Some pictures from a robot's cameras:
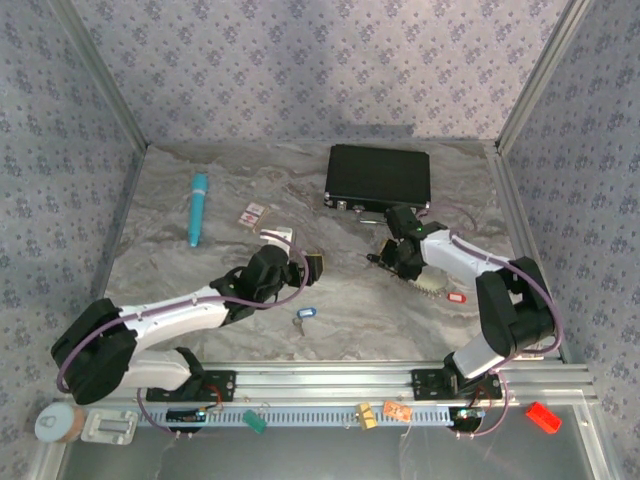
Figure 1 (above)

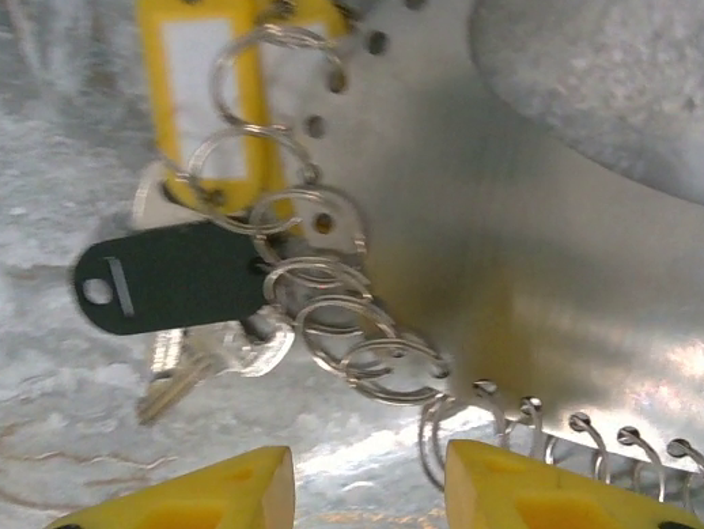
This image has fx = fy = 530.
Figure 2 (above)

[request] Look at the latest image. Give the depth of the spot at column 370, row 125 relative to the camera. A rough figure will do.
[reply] 0.10 m
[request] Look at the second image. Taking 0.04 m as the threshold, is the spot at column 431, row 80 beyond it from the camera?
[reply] Yes
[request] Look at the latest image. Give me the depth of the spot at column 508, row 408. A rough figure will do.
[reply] 0.11 m
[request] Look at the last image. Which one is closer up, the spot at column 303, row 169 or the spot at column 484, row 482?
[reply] The spot at column 484, row 482
